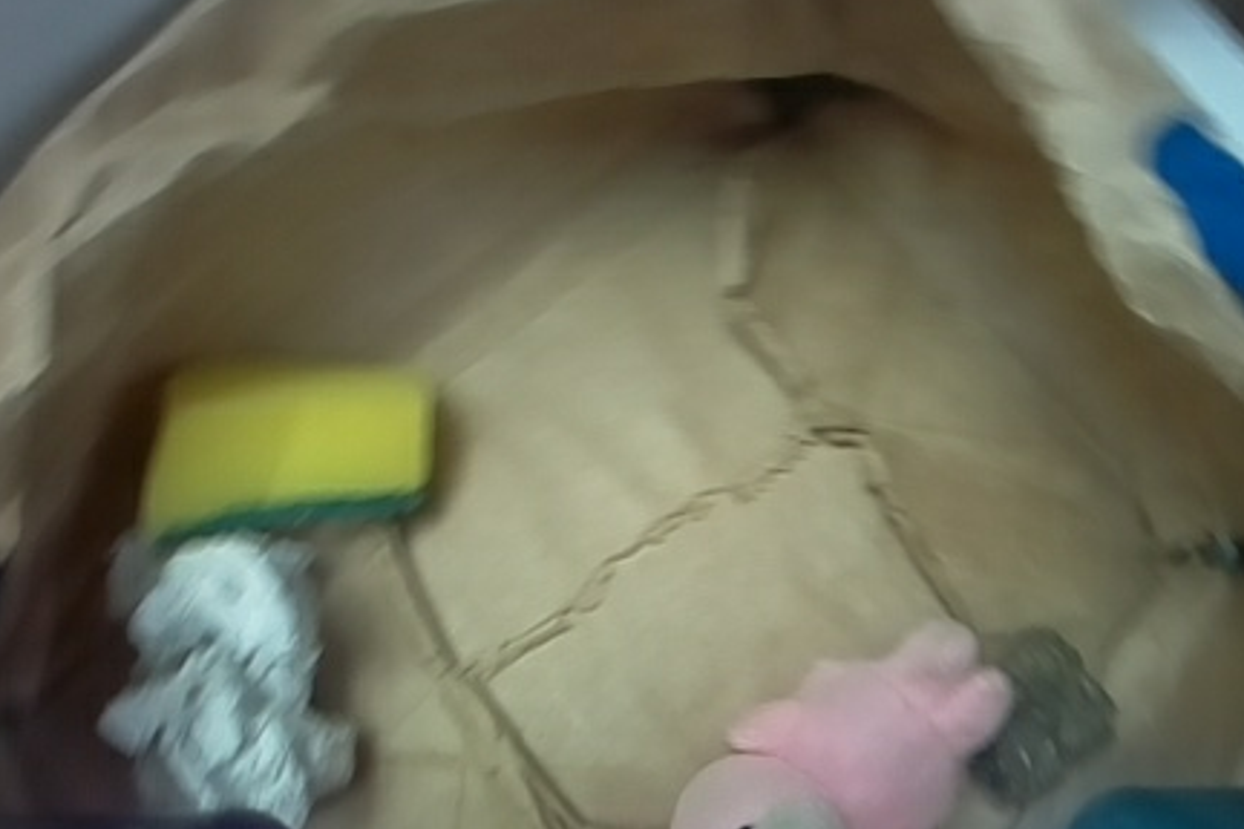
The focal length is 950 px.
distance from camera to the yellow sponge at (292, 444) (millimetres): 192
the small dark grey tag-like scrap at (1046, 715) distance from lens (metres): 0.199
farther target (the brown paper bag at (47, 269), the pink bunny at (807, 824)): pink bunny
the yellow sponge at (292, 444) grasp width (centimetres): 3.3
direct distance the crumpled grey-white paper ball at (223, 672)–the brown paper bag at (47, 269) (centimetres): 7.8
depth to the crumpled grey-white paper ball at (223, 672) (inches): 7.0
